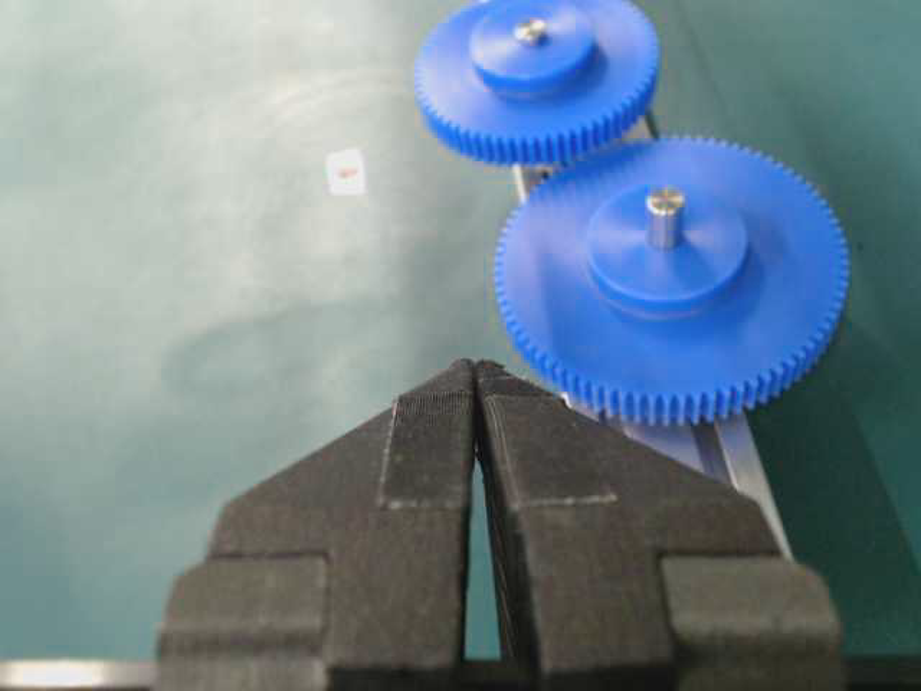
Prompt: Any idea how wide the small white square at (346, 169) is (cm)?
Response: 1.9

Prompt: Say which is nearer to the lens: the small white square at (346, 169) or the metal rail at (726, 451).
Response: metal rail

